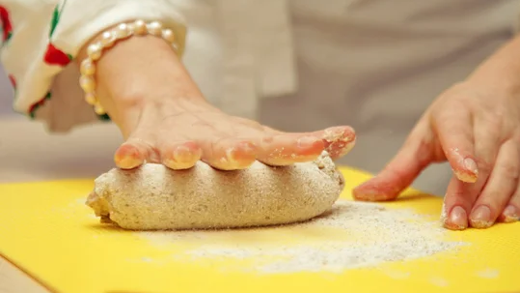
<question>As seen in the photo, which lies farther from the camera: the pearl bracelet or the ball of dough?</question>
<answer>The pearl bracelet</answer>
<question>How far off is the spot at pixel (210, 194) from whoever took this picture?</question>
<answer>30 inches</answer>
<question>distance from the ball of dough at (216, 194) to the pearl bracelet at (110, 43)?</question>
<answer>7 inches</answer>
<question>Camera-to-spot at pixel (122, 10) range?</question>
<answer>36 inches</answer>
<question>In this picture, how far from the camera is the spot at pixel (320, 0)?</question>
<answer>43 inches</answer>
<question>camera to the spot at pixel (202, 5) distance pls</question>
<answer>42 inches</answer>
<question>Distance of the spot at pixel (210, 194) relative to the spot at pixel (202, 5)?</question>
<answer>13 inches</answer>
